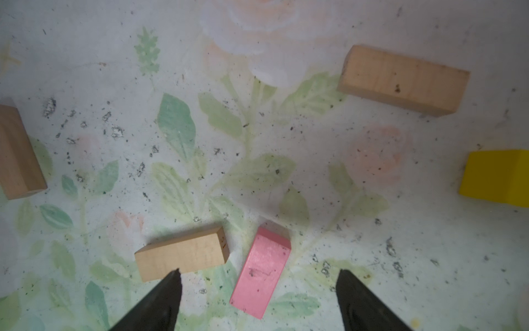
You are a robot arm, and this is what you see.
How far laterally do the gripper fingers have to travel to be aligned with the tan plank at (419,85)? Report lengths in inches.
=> right: 4.2 inches
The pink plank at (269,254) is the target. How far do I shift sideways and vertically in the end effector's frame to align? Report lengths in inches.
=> right: 0.3 inches, down: 1.1 inches
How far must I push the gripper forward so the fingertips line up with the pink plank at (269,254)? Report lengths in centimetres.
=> 3.9 centimetres
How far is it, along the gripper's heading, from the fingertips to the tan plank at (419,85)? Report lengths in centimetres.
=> 6.8 centimetres
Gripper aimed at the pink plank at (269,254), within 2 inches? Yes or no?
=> yes
